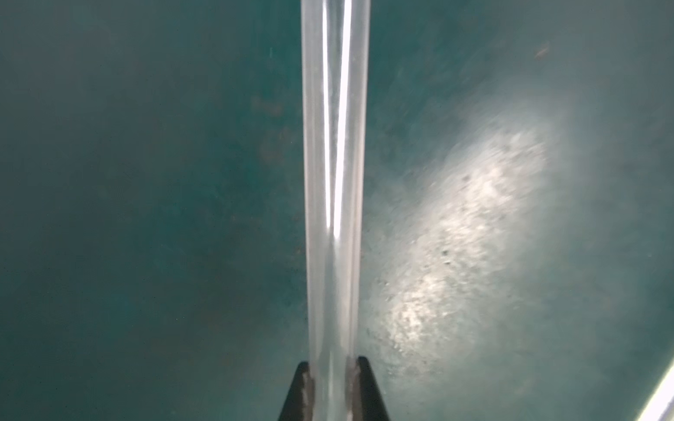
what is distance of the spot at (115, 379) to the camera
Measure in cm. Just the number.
15.9
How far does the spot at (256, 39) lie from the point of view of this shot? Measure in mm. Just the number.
155
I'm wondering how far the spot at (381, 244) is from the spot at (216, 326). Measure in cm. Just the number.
10.2
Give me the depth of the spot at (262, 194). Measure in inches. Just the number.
6.2
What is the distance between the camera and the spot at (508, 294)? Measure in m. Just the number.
0.167
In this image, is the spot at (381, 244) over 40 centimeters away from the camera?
nope
